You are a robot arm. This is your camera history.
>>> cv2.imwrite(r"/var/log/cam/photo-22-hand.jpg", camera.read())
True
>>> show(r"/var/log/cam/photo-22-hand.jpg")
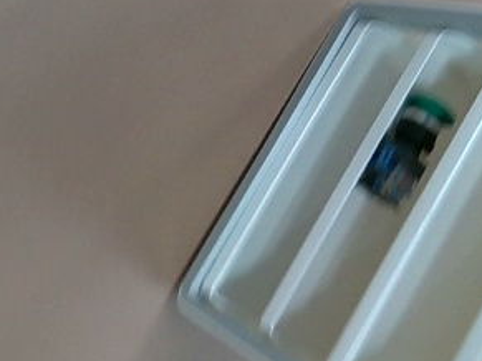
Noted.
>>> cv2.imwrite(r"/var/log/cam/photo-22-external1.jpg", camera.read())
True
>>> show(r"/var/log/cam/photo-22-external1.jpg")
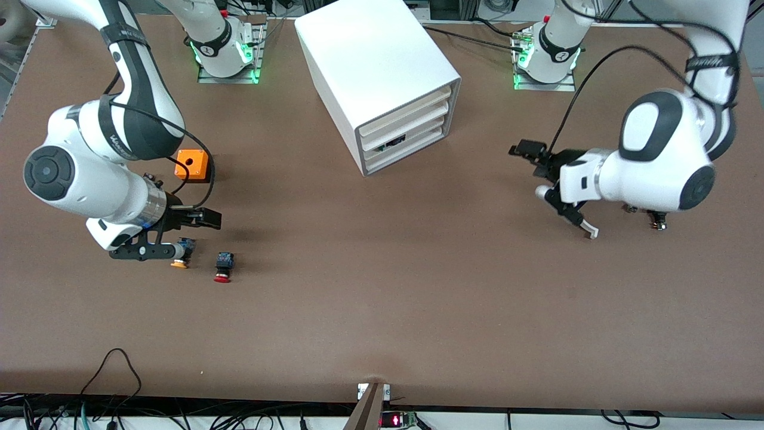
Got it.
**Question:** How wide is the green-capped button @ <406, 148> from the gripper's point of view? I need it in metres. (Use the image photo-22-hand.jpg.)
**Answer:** About 0.032 m

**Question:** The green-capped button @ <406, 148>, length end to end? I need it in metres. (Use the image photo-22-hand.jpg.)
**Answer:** About 0.078 m

